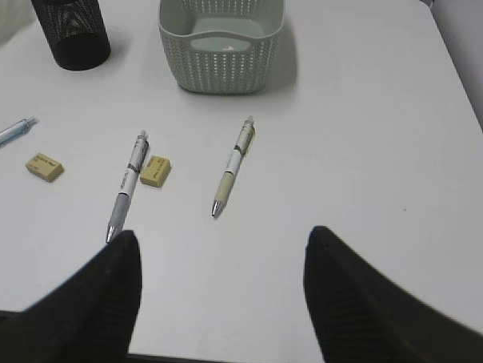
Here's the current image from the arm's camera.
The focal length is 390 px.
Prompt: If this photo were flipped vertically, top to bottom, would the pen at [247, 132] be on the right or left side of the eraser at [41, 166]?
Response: Right

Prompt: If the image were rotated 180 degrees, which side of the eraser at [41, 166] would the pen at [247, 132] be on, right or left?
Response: Left

